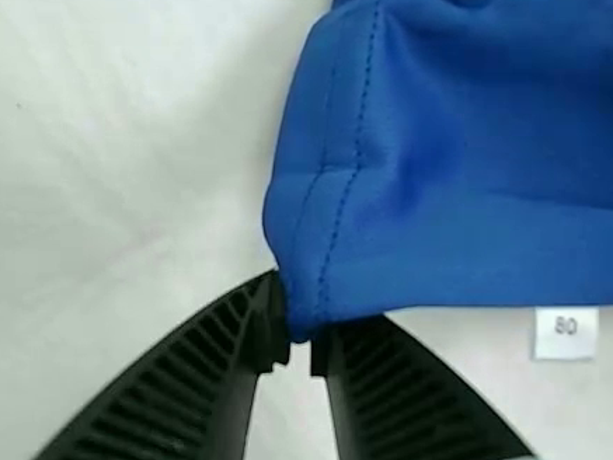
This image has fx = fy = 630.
- I want to know how far the small white tag located at (563, 333) is from the camera.
- The small white tag located at (563, 333) sits 17.4 centimetres from the camera.
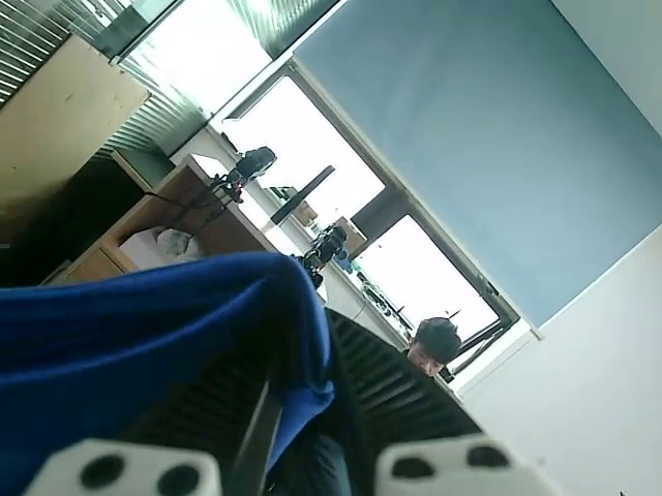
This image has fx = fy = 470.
- I want to know how far point (132, 40) is from the camera.
- Point (132, 40) sits 134.6 centimetres from the camera.
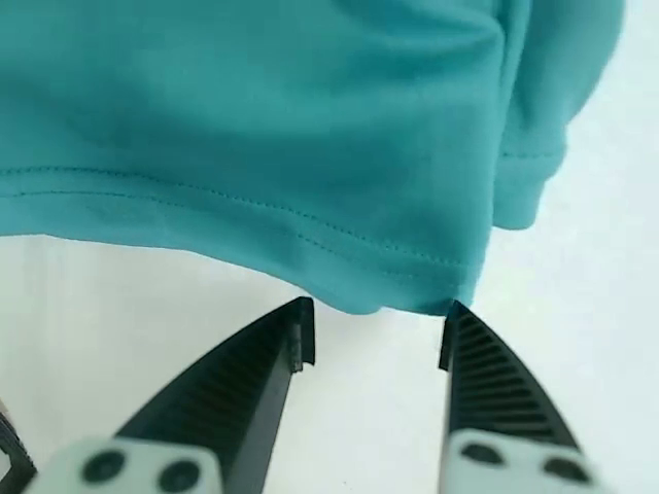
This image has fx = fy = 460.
- I want to know how far point (524, 306) is from the camera.
- Point (524, 306) sits 15.2 centimetres from the camera.
